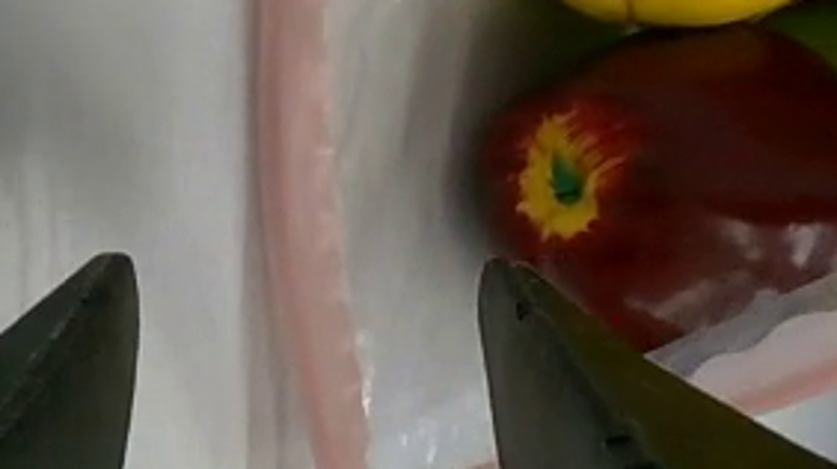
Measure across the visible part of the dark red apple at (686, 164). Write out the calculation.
Physical span ~ 5.3 cm
Edge pixels: (631, 41), (747, 301)
Apparent span = sqrt((747 - 631)**2 + (301 - 41)**2) = 285 px
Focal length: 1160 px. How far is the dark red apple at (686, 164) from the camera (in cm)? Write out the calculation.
Distance from the camera = focal length * physical span / apparent span = 1160 * 5.3 / 285 = 21.6 cm
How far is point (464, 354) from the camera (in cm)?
25.3
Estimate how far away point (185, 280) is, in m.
0.187
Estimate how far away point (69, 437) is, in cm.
10.3
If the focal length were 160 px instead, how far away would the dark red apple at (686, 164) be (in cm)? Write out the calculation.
Distance from the camera = focal length * physical span / apparent span = 160 * 5.3 / 285 = 3.0 cm
